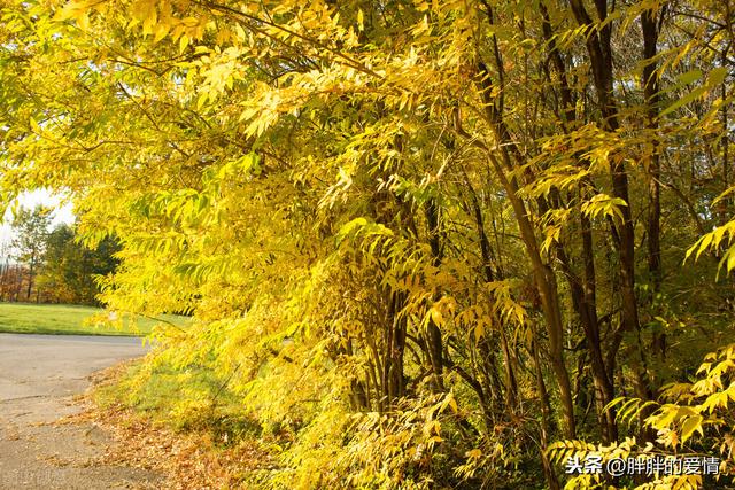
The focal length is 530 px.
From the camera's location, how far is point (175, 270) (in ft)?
6.98

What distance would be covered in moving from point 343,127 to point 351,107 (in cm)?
11

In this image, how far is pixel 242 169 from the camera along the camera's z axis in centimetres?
233

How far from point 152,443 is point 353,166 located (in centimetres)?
538

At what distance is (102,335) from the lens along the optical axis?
17047 millimetres

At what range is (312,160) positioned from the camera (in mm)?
2330

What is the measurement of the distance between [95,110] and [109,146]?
10.1 inches

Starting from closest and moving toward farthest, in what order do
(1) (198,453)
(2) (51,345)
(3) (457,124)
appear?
(3) (457,124) → (1) (198,453) → (2) (51,345)

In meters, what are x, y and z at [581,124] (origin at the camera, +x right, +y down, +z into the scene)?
(0.91, -0.51, 2.25)

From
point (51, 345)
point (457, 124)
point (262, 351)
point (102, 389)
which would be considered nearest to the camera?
point (457, 124)

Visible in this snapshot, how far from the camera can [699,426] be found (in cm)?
129

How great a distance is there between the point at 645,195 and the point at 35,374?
33.5 feet

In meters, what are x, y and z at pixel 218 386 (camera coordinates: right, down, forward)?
(-2.37, 2.25, 8.45)

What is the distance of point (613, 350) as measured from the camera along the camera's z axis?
2.70 meters

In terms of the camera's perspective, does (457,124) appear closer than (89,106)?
Yes

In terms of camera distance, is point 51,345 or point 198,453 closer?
point 198,453

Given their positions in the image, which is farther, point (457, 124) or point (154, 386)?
point (154, 386)

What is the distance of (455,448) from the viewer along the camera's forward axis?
11.2 ft

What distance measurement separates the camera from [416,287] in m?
1.94

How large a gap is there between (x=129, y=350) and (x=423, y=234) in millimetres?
12708

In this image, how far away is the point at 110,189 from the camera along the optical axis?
282cm

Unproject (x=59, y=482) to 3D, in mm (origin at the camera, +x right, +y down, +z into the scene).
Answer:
(-2742, 2114, 4715)

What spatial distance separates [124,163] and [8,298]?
41.0 metres
